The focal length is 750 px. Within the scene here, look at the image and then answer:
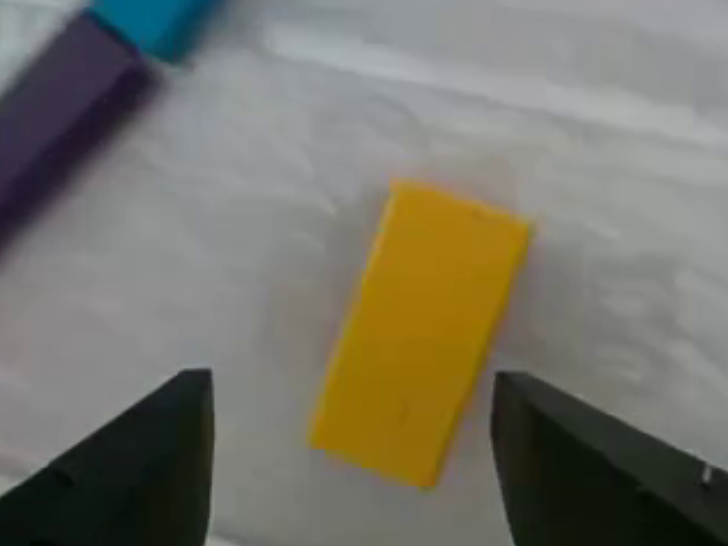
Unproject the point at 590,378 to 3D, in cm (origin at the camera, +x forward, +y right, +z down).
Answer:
(18.7, 5.4, 2.6)

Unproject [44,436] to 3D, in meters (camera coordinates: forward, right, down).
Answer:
(0.205, -0.091, 0.047)

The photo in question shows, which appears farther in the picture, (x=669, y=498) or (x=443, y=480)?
(x=443, y=480)

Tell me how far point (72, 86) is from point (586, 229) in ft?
0.431

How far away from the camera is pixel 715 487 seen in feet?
0.242

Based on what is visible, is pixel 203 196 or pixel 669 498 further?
pixel 203 196

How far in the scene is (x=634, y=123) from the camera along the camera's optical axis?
7.18 inches

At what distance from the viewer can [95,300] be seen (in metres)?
0.200

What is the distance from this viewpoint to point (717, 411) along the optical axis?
18.4 centimetres

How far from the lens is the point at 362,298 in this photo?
16.2 centimetres

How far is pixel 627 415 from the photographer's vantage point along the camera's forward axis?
18.7cm

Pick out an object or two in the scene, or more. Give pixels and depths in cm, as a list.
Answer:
- purple bar (24, 143): 18.4 cm
- yellow block (420, 330): 16.1 cm

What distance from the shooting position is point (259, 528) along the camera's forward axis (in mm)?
199

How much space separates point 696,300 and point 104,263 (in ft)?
0.491

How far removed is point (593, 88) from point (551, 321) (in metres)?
0.056

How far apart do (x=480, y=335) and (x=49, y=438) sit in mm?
127

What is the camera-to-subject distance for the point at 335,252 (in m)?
0.192
